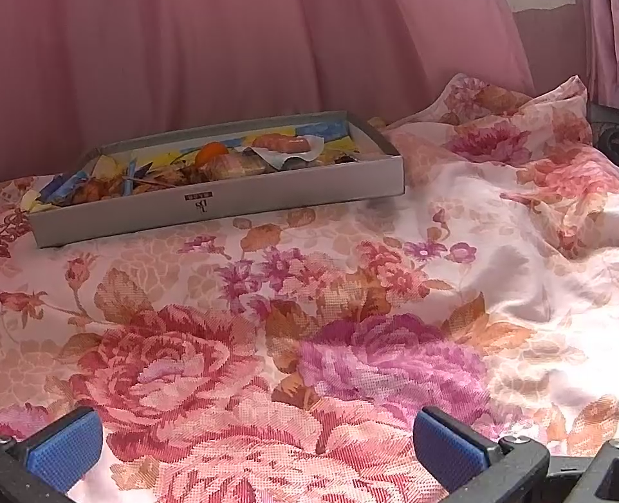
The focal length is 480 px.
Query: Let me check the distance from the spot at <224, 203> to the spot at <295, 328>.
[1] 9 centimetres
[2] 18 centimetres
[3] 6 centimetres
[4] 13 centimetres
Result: 4
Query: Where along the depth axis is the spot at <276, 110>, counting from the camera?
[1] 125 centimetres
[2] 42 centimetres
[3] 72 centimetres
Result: 3
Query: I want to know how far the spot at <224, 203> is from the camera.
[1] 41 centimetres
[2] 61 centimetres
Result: 1
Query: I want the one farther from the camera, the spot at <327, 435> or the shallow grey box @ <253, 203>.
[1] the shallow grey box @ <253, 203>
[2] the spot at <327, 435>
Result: 1
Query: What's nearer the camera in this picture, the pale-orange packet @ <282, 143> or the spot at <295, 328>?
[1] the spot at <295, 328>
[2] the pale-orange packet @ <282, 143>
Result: 1
